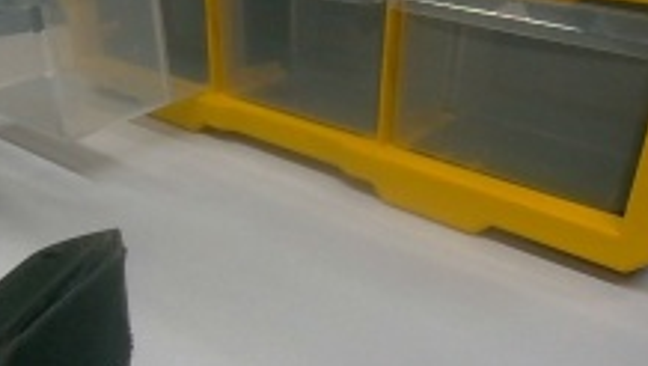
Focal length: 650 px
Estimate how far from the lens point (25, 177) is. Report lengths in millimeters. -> Approximately 339 mm
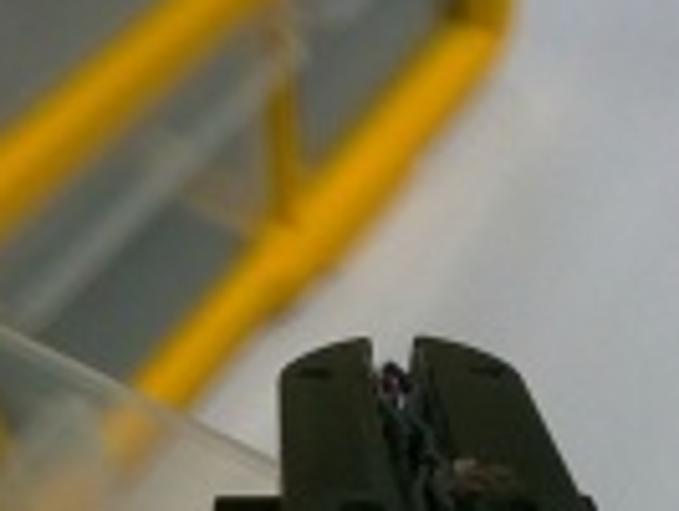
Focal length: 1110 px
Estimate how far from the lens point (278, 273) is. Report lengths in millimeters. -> Approximately 328 mm
